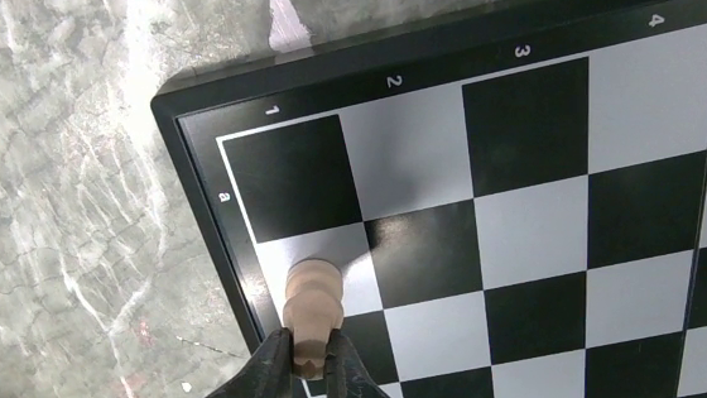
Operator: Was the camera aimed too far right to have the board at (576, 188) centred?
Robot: no
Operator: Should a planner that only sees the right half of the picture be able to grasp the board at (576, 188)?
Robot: yes
